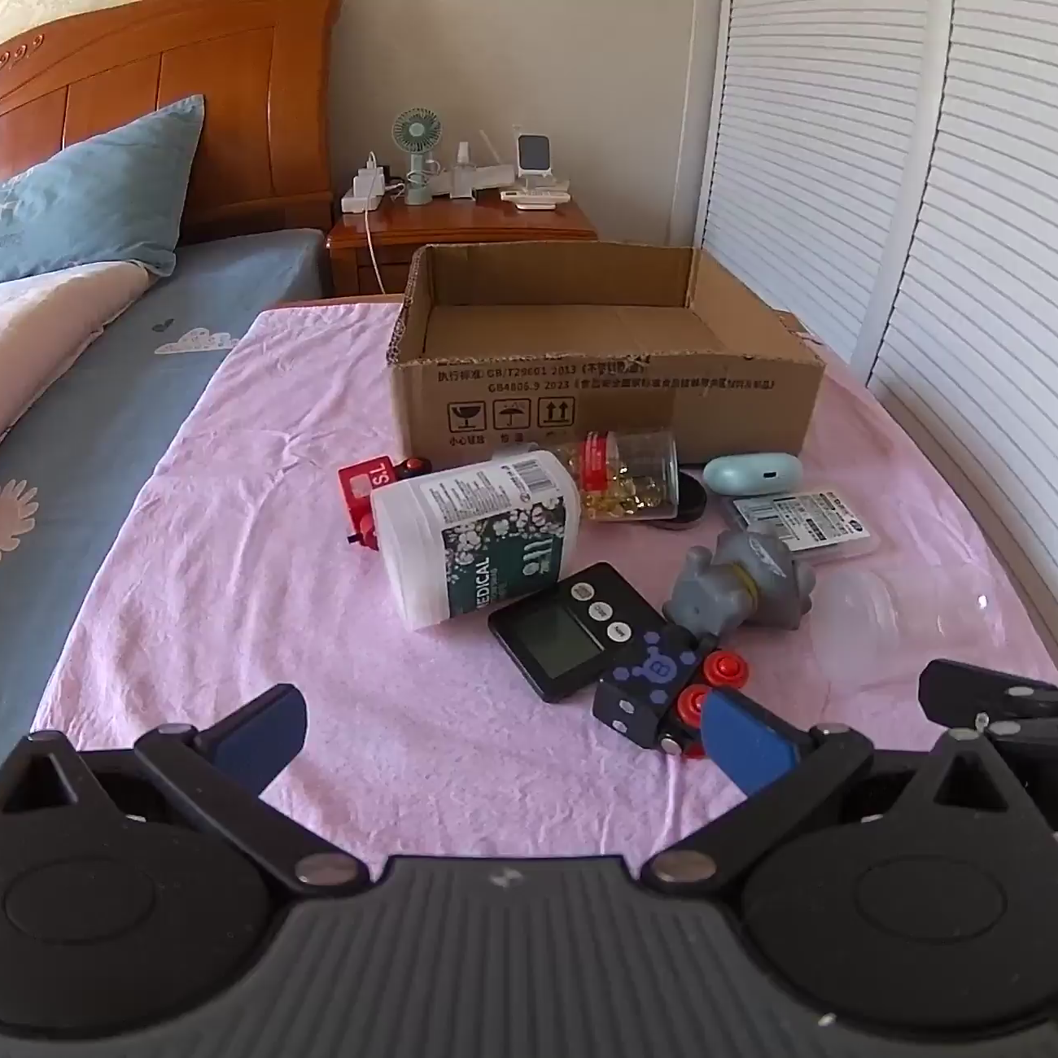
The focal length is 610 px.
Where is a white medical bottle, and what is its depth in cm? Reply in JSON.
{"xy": [480, 538], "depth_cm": 24.1}
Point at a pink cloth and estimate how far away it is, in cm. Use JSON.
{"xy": [203, 522], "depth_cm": 32.0}
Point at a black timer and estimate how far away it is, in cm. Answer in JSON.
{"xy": [566, 631], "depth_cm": 26.1}
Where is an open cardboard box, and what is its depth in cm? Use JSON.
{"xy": [594, 391], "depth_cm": 31.0}
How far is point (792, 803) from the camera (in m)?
0.069
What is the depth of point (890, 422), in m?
0.405
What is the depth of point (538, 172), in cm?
100.3
